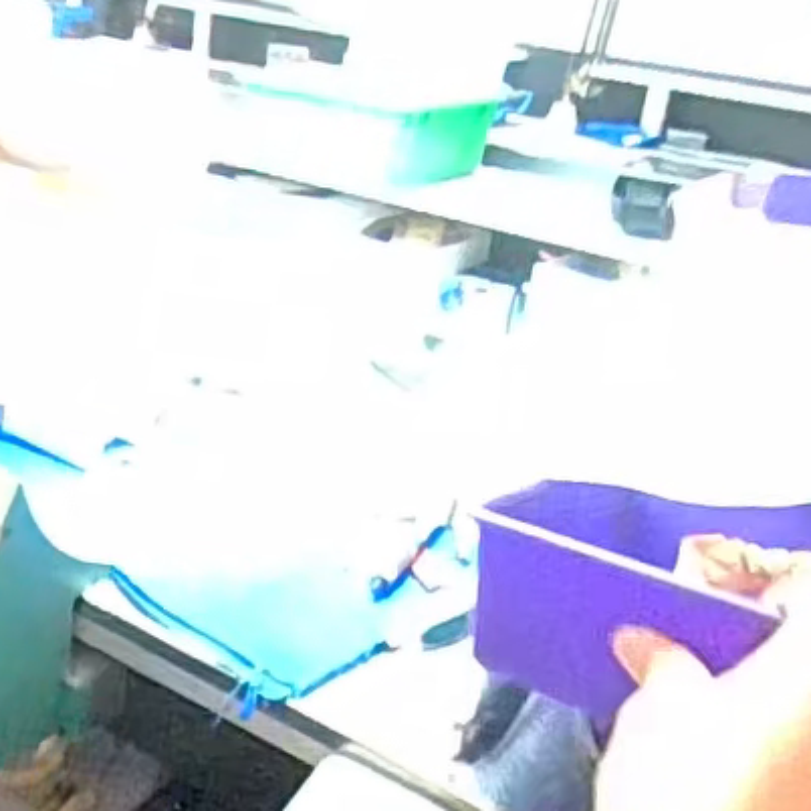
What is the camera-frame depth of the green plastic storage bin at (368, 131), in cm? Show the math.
Edge pixels: (232, 83), (496, 118)
Physical size parallel to the image plane ≈ 21.0 cm
Apparent size = sqrt((496 - 232)^2 + (118 - 83)^2) = 266 px
Focal length ≈ 1120 px
Distance from the camera = focal length * physical size / apparent size = 1120 * 21.0 / 266 = 88.4 cm
